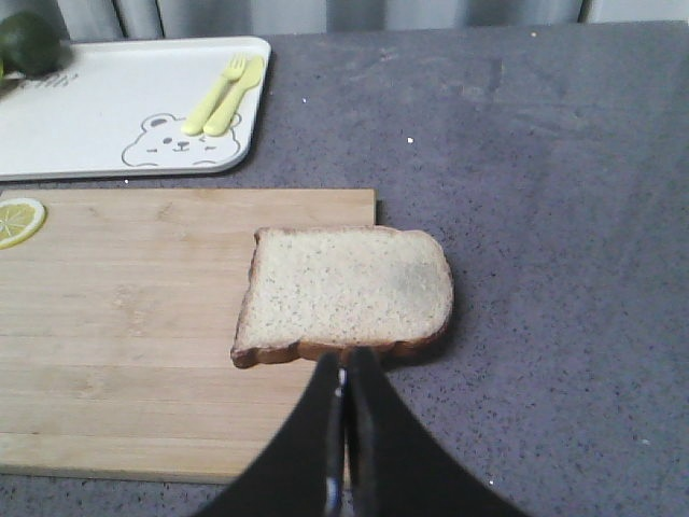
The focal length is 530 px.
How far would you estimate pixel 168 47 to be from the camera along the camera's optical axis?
66.5cm

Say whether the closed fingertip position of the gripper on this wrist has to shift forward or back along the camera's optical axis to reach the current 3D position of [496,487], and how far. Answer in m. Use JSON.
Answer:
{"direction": "forward", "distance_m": 0.172}

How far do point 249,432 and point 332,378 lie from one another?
0.225 m

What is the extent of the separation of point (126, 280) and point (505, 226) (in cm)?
29.2

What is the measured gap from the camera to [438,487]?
0.065 metres

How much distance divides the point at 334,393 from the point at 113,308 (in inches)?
12.47

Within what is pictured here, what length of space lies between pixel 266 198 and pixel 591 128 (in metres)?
0.317

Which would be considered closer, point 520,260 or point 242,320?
point 242,320

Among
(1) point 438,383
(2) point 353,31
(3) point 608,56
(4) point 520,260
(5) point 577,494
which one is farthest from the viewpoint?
(2) point 353,31

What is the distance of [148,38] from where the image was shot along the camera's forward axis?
2.329 feet

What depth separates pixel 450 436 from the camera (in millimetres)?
309

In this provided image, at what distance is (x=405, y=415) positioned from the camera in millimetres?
85

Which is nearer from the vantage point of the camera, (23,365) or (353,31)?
(23,365)

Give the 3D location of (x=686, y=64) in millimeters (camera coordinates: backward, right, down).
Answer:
(-584, 378, -199)

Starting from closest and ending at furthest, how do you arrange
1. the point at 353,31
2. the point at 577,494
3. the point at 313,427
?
1. the point at 313,427
2. the point at 577,494
3. the point at 353,31

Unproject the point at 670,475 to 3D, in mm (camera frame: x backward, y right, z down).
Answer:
(-287, 177, 123)

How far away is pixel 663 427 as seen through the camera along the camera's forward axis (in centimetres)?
30.6

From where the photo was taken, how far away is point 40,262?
15.81 inches

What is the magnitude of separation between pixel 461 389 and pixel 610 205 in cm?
21.7

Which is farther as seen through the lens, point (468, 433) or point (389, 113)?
point (389, 113)

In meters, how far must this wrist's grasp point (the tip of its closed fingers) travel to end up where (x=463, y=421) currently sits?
0.222

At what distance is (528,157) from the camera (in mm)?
485

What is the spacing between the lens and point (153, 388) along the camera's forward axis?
12.76 inches

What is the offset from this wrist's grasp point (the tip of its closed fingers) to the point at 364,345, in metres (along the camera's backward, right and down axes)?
(-0.202, 0.011, 0.028)

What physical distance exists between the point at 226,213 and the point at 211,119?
154 millimetres

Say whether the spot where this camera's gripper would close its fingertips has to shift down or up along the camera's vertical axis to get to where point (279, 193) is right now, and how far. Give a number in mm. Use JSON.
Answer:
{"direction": "up", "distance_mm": 76}

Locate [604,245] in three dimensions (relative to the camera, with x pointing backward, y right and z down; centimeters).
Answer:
(-40.4, 19.9, -0.1)
